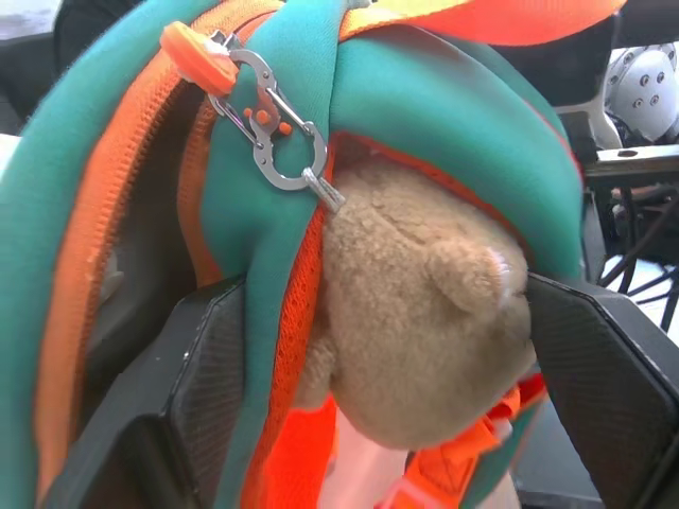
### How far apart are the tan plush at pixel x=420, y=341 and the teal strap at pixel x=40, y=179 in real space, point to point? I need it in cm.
Approximately 7.7 centimeters.

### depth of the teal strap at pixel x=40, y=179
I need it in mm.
Looks like 71 millimeters.

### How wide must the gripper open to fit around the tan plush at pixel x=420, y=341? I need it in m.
Approximately 0.045 meters.

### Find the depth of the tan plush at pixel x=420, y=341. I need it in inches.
3.4 inches, roughly.

